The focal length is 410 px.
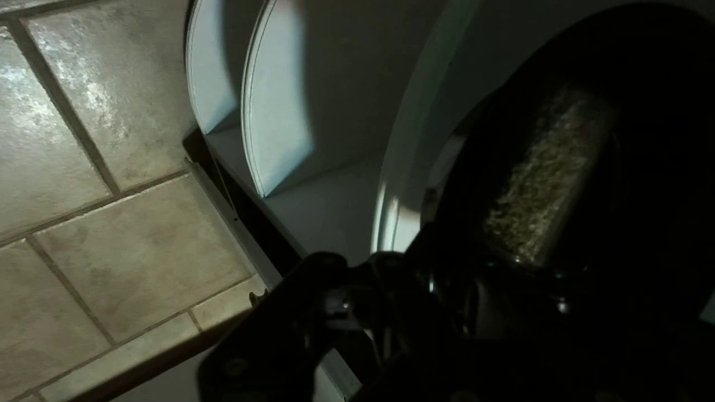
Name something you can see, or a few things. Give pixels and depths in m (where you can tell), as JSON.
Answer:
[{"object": "glossy black bowl", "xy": [558, 162]}, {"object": "streak resembling reflected floor tiles", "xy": [151, 245], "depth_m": 0.800}]

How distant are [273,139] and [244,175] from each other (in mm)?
110

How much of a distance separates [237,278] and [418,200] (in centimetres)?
77.0

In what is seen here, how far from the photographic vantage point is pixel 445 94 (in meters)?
0.237

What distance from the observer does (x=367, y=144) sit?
1.812 feet

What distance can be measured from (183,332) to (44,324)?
25.6 centimetres

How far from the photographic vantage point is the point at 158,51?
67.5 cm

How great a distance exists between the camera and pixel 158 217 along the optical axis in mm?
786

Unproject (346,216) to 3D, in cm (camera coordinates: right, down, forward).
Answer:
(-1.6, 1.6, 46.6)

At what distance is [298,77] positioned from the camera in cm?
46.6

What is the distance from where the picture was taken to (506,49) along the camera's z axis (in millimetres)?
241

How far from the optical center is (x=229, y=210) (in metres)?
0.572

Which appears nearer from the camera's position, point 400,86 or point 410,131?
point 410,131

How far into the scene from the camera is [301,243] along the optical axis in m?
0.440

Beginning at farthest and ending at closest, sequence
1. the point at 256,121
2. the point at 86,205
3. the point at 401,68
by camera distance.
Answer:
the point at 86,205 > the point at 401,68 > the point at 256,121

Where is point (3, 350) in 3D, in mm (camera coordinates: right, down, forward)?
(-637, 264, 732)

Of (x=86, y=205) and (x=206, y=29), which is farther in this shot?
(x=86, y=205)

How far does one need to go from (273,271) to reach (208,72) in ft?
1.275
